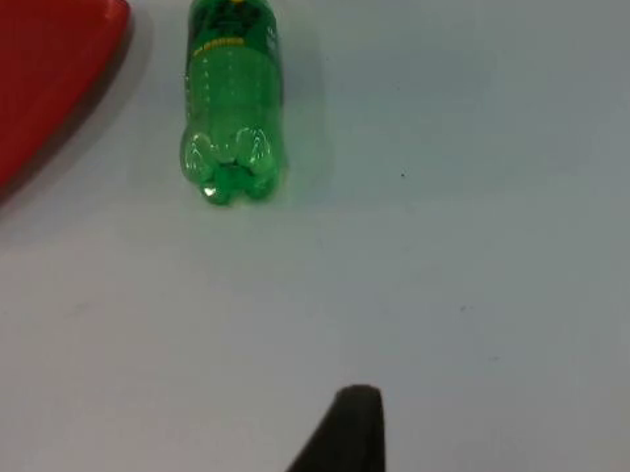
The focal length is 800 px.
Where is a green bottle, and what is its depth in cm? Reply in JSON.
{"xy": [232, 147], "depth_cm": 48.9}
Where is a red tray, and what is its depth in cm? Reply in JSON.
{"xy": [59, 33], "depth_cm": 63.5}
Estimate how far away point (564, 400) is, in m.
0.418
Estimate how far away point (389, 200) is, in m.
0.514
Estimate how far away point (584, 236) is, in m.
0.489
